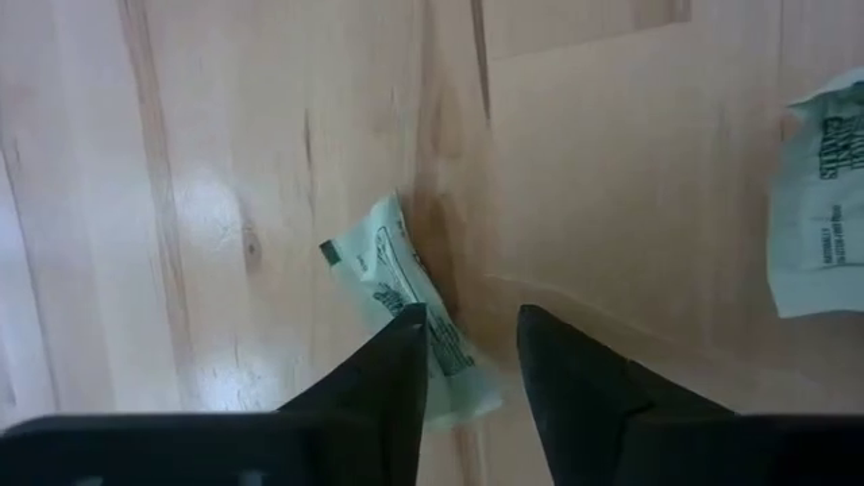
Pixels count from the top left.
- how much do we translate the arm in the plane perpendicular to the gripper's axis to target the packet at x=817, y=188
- Lining the jaws up with the packet at x=817, y=188 requires a translation of 6 cm to the right and 4 cm up.
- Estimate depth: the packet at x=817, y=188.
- The packet at x=817, y=188 has a depth from the camera of 8 cm.
